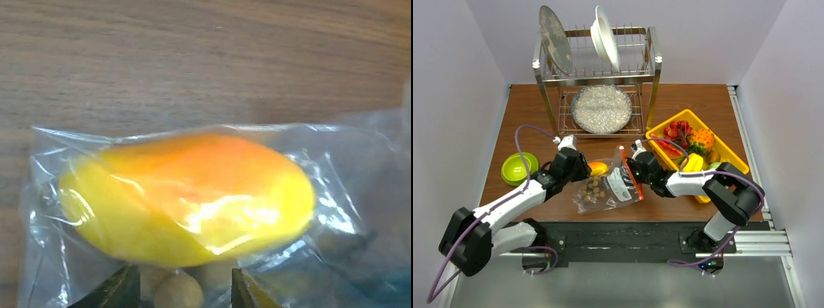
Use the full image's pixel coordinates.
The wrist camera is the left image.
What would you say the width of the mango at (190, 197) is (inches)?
About 2.3 in, judging by the image.
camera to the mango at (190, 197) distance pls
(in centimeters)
Depth: 16.5 cm.
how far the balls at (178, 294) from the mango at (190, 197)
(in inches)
Somewhere around 2.5 in.
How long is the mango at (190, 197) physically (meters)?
I'd put the mango at (190, 197) at 0.112 m.
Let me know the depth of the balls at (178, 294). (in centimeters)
20.6 cm, roughly.
